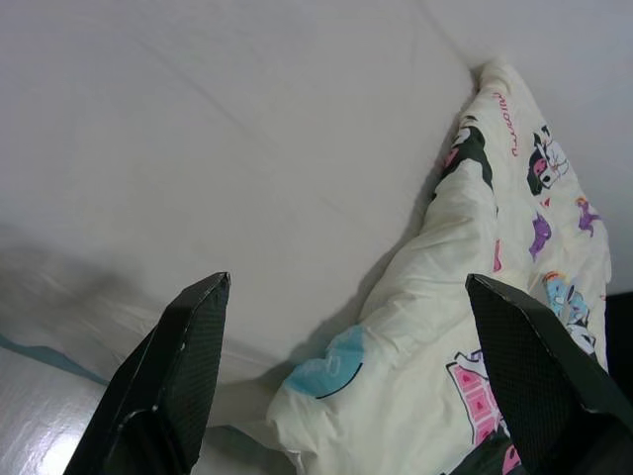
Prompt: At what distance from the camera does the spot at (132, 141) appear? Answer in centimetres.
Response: Looks like 30.1 centimetres.

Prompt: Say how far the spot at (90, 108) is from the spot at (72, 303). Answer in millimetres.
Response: Just about 152 millimetres.

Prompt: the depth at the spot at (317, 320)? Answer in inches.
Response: 14.2 inches from the camera.

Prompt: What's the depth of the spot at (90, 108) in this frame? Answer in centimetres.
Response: That's 28.9 centimetres.

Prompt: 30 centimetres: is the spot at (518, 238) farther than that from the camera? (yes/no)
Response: Yes.

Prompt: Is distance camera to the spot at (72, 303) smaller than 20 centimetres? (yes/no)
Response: No.

